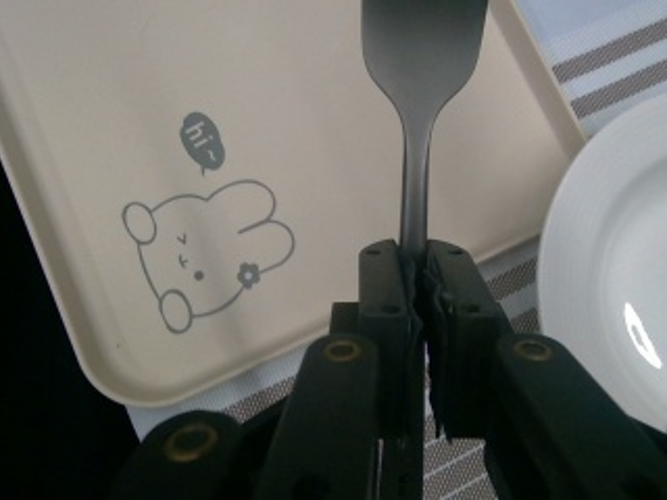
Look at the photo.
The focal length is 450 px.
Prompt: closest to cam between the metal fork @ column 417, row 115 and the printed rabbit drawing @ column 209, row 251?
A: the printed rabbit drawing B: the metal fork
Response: B

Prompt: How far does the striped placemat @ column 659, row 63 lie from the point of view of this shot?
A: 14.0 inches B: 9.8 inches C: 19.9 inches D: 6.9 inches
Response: B

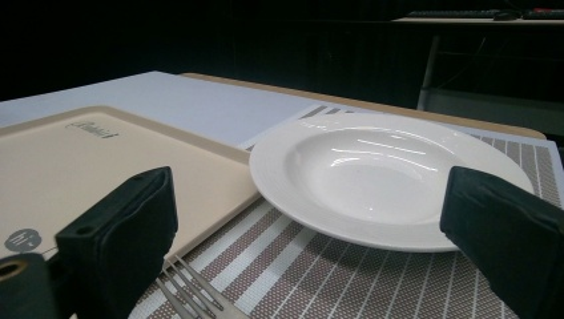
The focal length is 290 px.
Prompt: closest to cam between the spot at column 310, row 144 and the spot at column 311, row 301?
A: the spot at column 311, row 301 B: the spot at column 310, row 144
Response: A

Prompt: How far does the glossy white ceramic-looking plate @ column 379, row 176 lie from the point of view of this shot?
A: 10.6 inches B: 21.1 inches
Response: A

